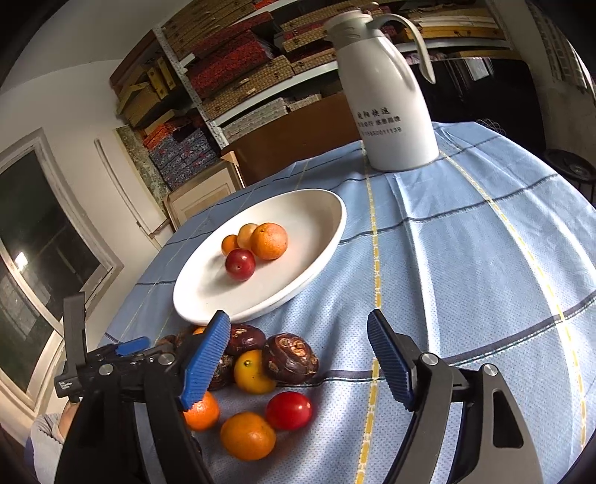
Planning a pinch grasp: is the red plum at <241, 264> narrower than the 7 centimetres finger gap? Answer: Yes.
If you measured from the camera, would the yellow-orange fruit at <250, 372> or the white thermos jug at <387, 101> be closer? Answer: yellow-orange fruit
